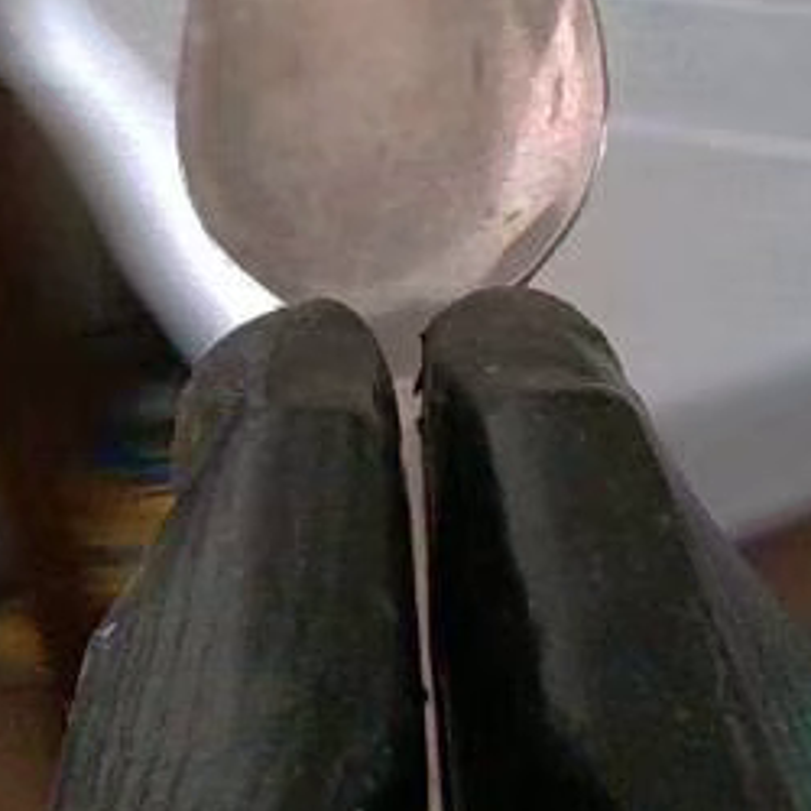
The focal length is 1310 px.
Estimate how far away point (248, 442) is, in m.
0.074
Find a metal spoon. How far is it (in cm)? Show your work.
Pixel: (394, 27)
Opposite edges: (180, 138), (545, 256)
Size in the image = √((545 − 180)² + (256 − 138)²) = 384 px
Real size ≈ 3.9 cm
Depth = focal length × real size ÷ size in the image = 1310 × 3.9 ÷ 384 = 13.3 cm
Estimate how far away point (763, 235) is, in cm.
29.1
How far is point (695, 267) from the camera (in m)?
0.282
